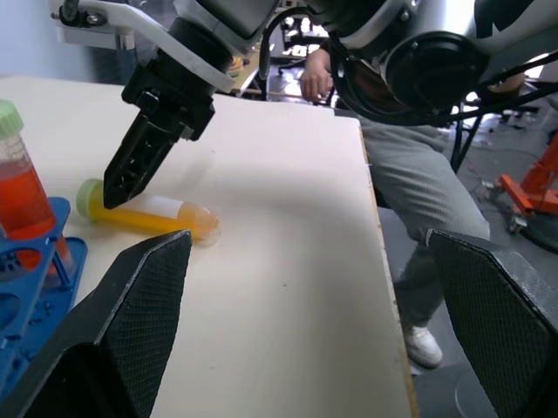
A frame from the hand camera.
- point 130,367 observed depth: 6.4 cm
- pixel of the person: 411,174
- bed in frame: no
